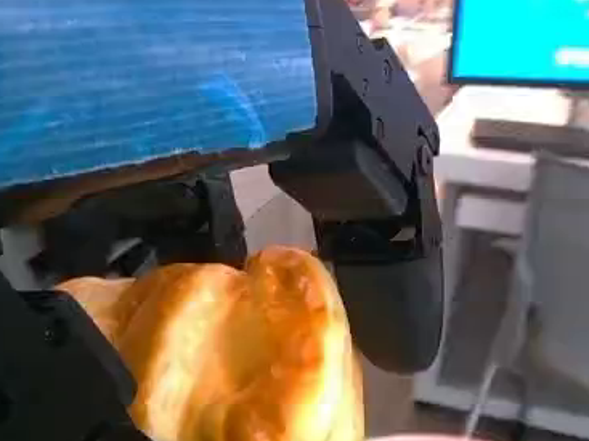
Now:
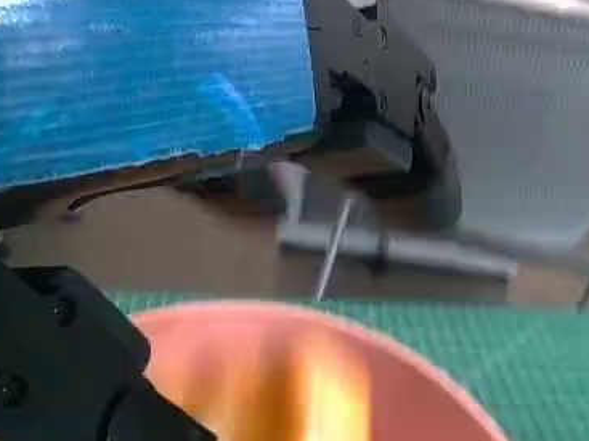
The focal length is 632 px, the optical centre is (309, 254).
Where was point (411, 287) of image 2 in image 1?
out of view
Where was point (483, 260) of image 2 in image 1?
out of view
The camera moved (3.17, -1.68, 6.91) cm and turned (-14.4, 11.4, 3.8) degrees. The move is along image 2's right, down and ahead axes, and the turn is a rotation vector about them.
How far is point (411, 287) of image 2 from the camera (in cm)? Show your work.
In image 1: out of view, so can't triangulate
Depth ≈ 163.2 cm
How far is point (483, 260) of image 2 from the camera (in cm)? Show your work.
In image 1: out of view, so can't triangulate
Depth ≈ 168.9 cm
